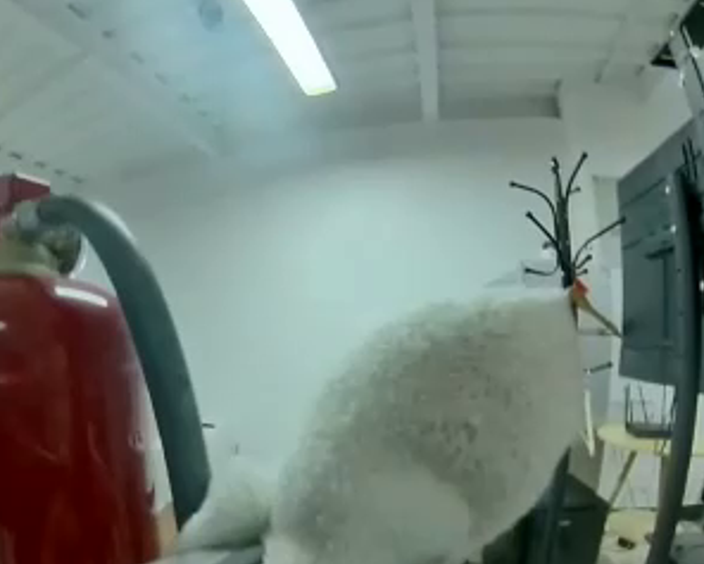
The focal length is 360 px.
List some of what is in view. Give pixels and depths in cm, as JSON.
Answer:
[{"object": "extinguisher", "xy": [8, 434], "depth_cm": 7.9}, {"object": "cloth", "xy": [422, 443], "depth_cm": 6.9}]

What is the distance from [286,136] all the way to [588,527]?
304.5 centimetres

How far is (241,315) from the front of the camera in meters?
2.59

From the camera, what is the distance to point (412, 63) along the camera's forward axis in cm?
227.9

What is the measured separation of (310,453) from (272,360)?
2531mm

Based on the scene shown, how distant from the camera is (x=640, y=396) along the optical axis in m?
1.44

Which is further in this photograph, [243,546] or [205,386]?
[205,386]

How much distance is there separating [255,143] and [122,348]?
3.03 metres

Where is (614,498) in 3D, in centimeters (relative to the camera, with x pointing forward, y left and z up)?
(134.6, -131.8, -96.1)

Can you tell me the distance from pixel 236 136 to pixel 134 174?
1103mm

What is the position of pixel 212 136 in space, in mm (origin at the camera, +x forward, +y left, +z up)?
(2819, 1096, 1221)

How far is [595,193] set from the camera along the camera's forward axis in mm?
2122

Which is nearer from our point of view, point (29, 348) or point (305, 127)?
point (29, 348)

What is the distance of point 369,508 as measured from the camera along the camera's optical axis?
6.5cm

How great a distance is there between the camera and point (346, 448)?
2.78 inches

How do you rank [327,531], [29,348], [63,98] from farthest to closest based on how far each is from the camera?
[63,98] → [29,348] → [327,531]

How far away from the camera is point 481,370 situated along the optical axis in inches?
2.79

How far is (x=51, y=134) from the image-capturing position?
2376 millimetres
